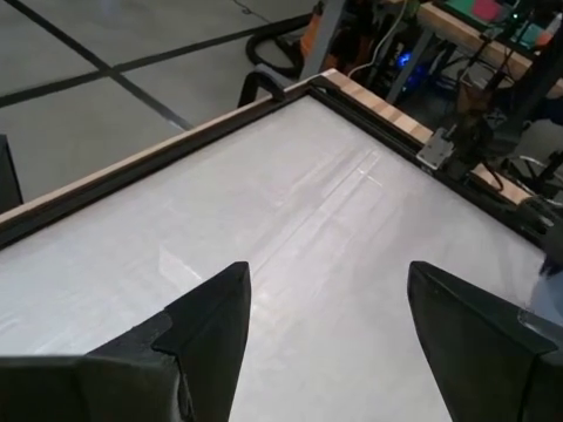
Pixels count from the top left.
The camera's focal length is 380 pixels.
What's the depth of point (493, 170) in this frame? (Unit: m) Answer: 0.86 m.
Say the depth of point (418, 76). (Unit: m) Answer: 2.78 m.
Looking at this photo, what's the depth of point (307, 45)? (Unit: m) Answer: 2.81 m.
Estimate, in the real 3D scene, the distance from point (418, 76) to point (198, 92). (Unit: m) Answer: 1.61 m.
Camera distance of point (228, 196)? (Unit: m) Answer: 0.60 m.
